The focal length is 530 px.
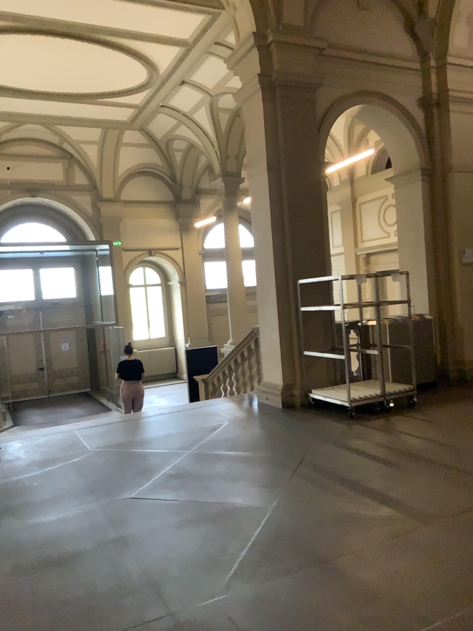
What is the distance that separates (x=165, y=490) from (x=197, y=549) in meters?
1.05

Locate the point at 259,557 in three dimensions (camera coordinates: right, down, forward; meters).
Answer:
(0.12, 1.39, 3.00)

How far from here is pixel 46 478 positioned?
462cm

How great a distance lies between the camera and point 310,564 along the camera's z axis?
288 centimetres

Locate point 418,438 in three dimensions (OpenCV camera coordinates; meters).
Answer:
(1.71, 1.18, 4.98)

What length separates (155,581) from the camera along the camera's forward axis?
2.83 metres

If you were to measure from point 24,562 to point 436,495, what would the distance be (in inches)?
107

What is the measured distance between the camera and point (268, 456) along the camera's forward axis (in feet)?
15.7

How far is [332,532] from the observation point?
3.23 meters

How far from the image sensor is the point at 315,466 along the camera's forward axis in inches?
174

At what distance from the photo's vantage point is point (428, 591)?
2.57 metres

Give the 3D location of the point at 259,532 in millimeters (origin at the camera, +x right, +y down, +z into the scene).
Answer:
(133, 1369, 3301)

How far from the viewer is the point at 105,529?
3523mm

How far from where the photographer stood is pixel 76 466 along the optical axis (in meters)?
4.90
